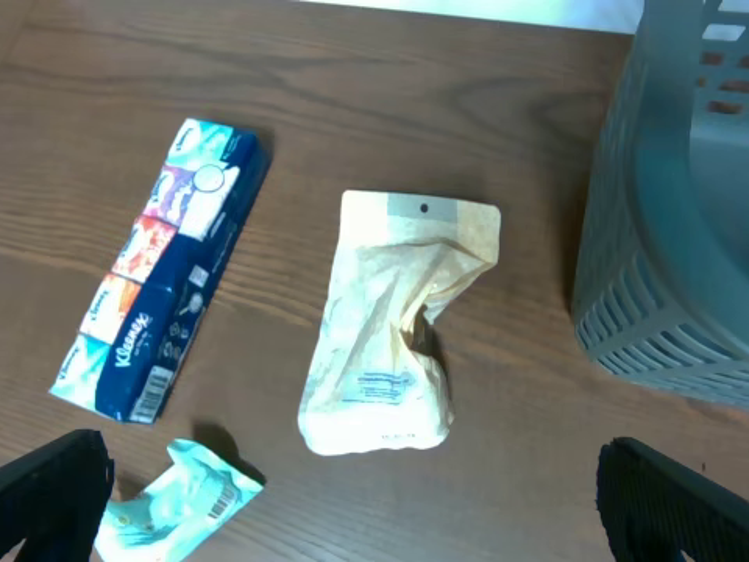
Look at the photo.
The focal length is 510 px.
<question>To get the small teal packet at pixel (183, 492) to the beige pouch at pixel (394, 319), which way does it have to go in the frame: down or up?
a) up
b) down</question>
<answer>a)</answer>
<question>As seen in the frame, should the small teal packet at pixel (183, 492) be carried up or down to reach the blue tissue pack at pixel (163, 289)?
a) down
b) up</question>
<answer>b)</answer>
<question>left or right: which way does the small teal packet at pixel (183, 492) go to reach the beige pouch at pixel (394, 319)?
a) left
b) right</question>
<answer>b)</answer>
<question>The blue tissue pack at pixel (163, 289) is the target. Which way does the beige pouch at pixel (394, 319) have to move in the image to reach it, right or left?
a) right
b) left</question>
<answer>b)</answer>
